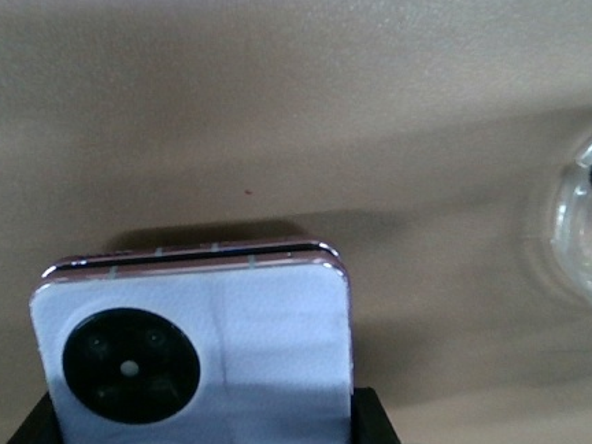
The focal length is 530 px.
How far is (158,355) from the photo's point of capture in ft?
0.41

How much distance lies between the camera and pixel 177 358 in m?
0.13

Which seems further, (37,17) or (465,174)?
(465,174)

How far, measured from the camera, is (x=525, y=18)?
0.13 meters

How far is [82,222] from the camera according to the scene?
141mm

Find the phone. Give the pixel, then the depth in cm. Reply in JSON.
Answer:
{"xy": [196, 373], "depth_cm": 12.9}

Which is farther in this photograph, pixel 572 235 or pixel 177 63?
pixel 572 235

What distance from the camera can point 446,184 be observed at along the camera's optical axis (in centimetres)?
14.9

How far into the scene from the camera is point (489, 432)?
18.6 cm

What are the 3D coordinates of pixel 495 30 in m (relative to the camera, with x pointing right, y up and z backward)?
(0.049, 0.047, -0.135)

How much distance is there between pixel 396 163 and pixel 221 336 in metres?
0.07

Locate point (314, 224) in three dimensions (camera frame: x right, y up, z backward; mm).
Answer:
(5, -1, -150)

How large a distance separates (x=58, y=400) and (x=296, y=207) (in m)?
0.08

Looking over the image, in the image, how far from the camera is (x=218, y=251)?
13.1 centimetres

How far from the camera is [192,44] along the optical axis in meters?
0.13

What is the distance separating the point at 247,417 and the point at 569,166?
0.360ft

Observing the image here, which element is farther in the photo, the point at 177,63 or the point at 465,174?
the point at 465,174

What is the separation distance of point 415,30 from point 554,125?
0.153 ft
